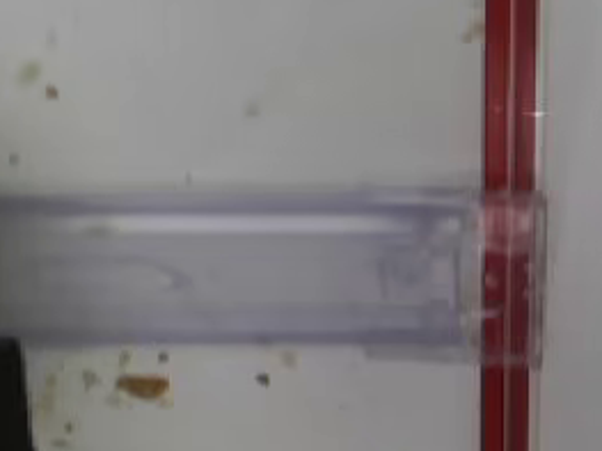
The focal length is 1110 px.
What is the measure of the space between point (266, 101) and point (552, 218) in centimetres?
6.2

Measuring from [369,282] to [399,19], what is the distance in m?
0.056

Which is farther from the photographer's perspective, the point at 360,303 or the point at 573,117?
the point at 360,303

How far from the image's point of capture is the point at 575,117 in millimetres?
213

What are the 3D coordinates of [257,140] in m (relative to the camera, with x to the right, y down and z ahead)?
(-0.009, -0.017, 0.222)

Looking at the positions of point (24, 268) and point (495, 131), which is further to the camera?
point (24, 268)

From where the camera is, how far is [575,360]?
0.765 feet

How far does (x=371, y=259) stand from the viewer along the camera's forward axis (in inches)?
9.02

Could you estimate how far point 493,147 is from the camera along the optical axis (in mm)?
217

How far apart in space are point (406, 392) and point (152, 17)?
0.094 m

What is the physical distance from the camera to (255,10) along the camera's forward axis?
0.212 meters

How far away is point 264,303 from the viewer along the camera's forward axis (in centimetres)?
23.6

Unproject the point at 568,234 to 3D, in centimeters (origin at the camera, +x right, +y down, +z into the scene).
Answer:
(5.4, 0.2, 22.2)

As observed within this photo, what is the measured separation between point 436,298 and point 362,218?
0.076 ft

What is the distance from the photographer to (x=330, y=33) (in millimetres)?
212

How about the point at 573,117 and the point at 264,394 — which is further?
the point at 264,394

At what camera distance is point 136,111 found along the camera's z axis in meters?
0.222

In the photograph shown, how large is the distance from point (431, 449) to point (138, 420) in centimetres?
6.3

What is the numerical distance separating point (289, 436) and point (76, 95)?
0.086 m

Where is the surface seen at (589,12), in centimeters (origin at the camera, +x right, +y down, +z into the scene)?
(5.4, -4.0, 20.4)

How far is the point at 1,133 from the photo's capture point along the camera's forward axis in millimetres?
228
